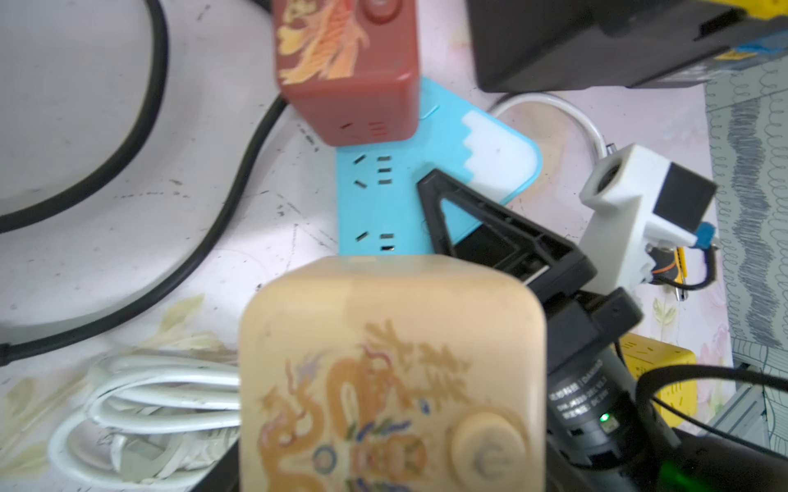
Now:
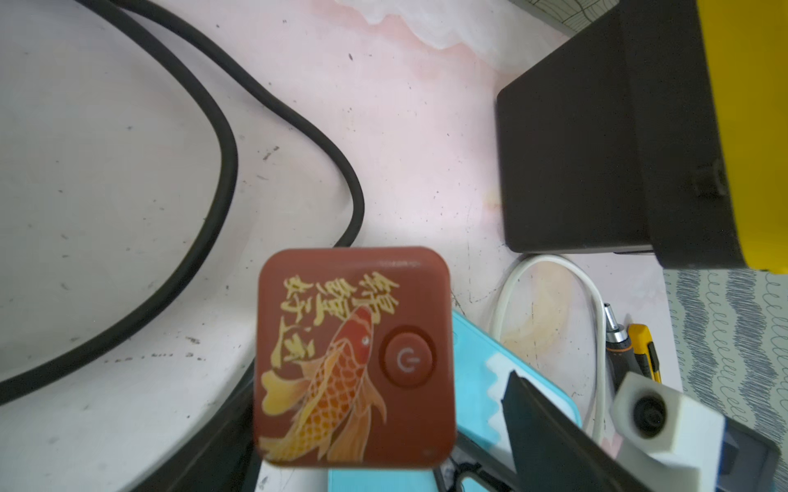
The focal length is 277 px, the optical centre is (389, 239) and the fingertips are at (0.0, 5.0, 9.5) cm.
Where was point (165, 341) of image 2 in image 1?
[154, 183]
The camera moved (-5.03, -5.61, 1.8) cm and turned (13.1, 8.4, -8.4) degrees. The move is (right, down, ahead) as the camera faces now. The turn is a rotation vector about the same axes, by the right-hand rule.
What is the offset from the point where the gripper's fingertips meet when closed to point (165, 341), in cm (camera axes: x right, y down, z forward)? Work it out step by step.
In image 1: (154, 183)
Lens distortion: small
With the camera's turn undone = (154, 183) rotated by (-13.1, -8.4, 8.4) degrees = (93, 203)
Parallax in y = 203 - 341 = -138 px
Pixels from centre = 203 - 239 = -36 px
Depth = (focal length * move down - pixels from centre * move ahead) / parallax = (277 * (-5.61) - (-36) * 1.8) / (-138) = (-1553.97 - (-64.8)) / (-138) = -1489.17 / (-138) = 10.8 cm
Right of the camera ≈ -8.7 cm
Down from the camera ≈ 3.7 cm
Offset = (right, down, depth) - fingertips = (-8.7, 3.7, 10.8) - (0.0, 5.0, 9.5) = (-8.7, -1.3, 1.3) cm
If I closed now, would that point be between the fingertips? no
